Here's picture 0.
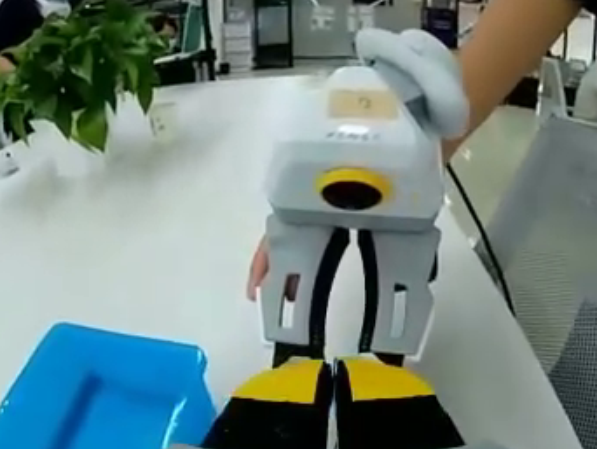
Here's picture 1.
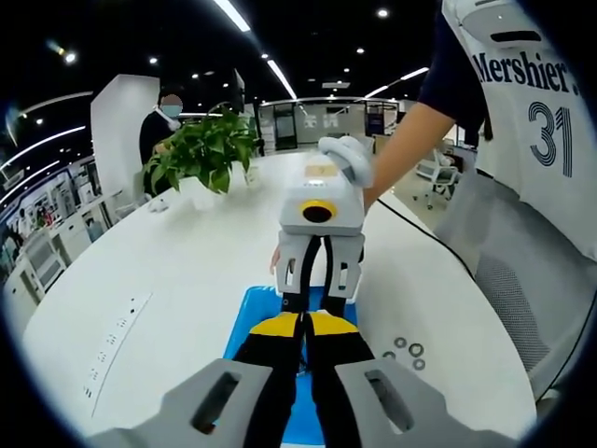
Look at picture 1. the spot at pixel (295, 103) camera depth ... 4781 mm
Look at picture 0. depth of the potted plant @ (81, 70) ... 439 mm
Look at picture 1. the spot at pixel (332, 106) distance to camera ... 4813 mm
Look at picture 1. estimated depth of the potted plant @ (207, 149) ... 475 mm
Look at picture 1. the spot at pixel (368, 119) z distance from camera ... 4911 mm
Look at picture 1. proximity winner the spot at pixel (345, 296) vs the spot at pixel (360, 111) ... The spot at pixel (345, 296)
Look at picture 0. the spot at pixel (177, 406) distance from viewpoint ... 220 mm
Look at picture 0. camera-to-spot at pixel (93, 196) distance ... 531 mm
